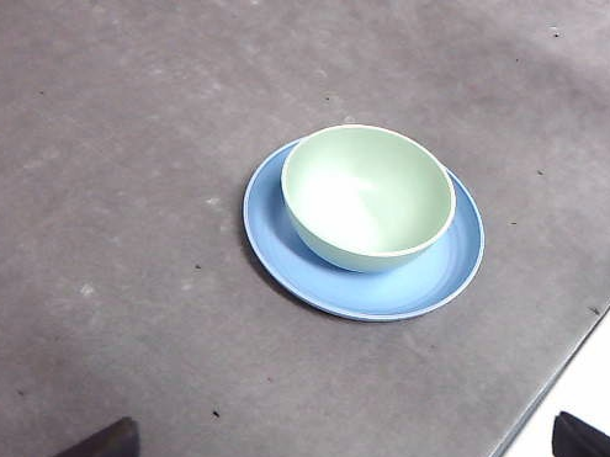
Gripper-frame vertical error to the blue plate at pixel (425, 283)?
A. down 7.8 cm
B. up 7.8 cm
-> A
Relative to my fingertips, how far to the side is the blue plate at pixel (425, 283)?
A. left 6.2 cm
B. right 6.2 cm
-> B
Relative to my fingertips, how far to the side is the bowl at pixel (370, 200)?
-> right 1.8 cm
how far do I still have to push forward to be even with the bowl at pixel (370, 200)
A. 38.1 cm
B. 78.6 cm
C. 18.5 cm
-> A
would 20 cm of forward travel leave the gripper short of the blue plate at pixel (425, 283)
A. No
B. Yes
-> B
